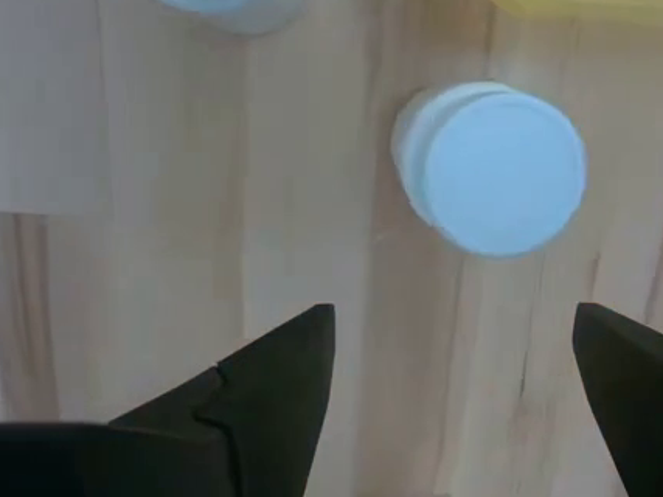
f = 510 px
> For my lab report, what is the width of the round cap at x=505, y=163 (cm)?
3.4
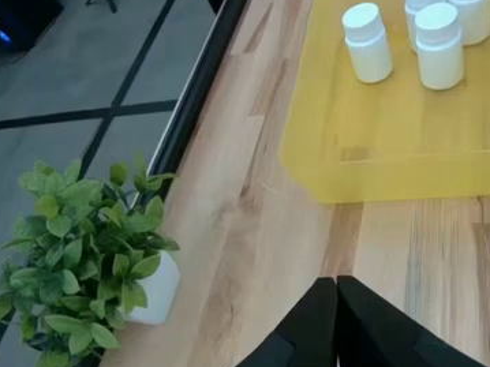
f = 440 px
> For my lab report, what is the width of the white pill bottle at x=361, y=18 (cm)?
3.7
